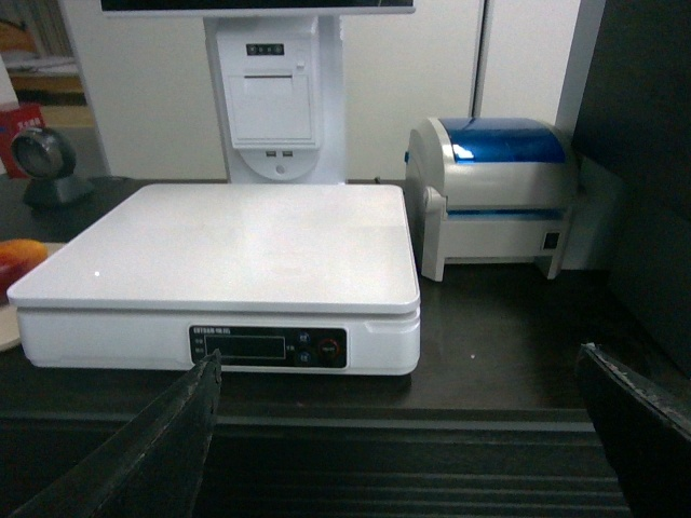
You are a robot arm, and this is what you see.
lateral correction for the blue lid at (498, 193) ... Right by 14.6 cm.
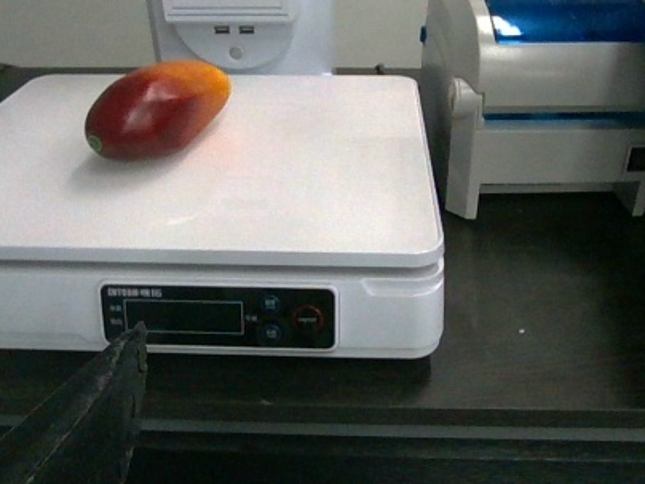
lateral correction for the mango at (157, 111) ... Left by 13.3 cm.
